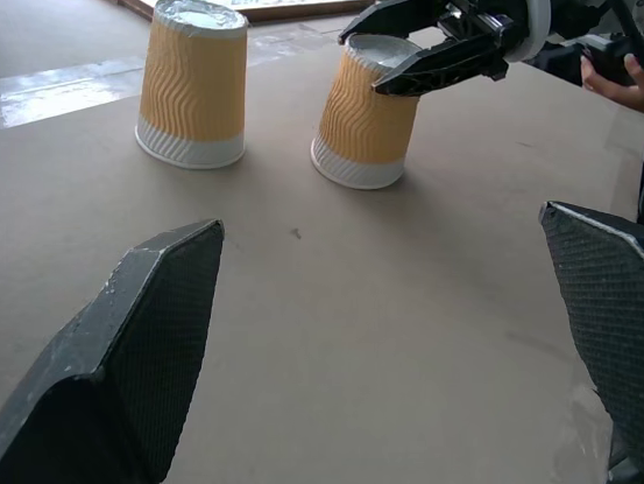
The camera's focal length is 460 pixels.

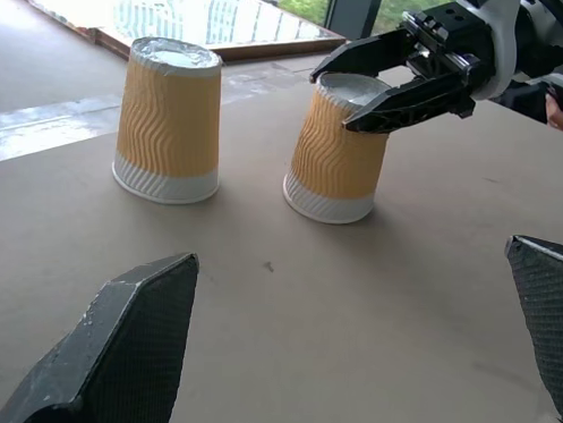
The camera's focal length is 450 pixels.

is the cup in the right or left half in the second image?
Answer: left
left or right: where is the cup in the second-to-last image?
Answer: left
